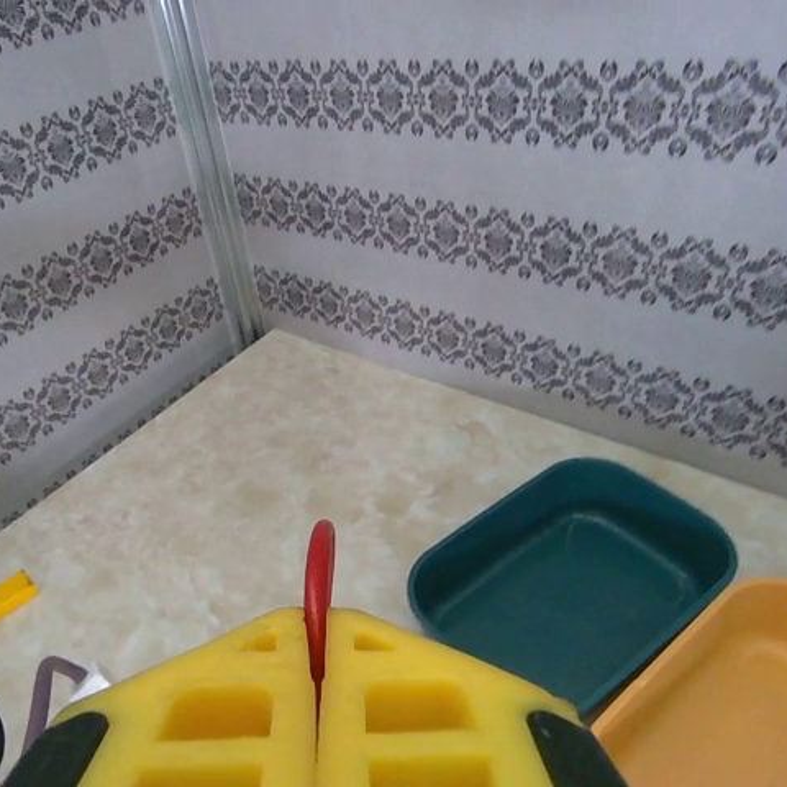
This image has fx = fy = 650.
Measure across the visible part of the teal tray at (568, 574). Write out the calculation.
Actual size ≈ 16.8 cm
Opposite edges: (499, 502), (651, 658)
Size in pixels = √((651 − 499)² + (658 − 502)²) = 218 px
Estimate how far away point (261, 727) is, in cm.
7.0
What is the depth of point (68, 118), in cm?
69.2
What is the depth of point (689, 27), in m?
0.458
